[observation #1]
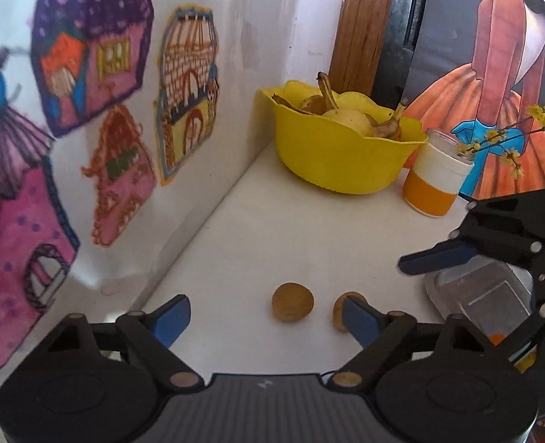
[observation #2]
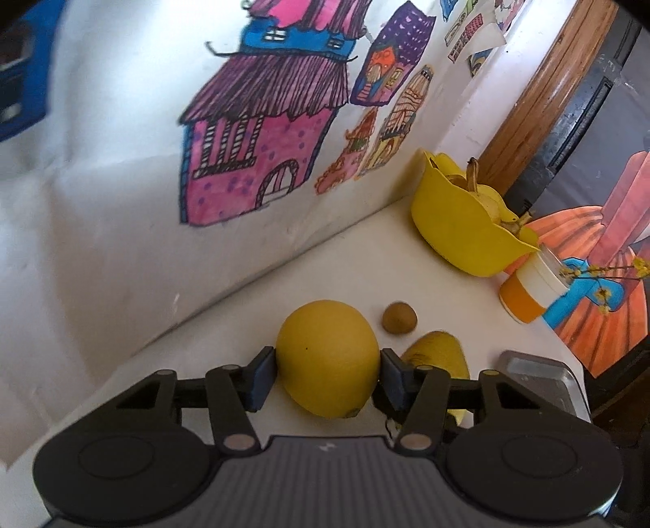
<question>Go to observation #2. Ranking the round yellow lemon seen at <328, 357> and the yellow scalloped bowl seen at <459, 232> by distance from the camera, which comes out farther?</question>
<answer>the yellow scalloped bowl</answer>
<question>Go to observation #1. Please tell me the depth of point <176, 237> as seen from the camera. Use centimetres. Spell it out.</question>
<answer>nineteen centimetres</answer>
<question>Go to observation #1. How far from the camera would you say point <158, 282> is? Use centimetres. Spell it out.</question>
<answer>eighteen centimetres</answer>
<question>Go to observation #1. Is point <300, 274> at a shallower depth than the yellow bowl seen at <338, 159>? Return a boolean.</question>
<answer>true</answer>
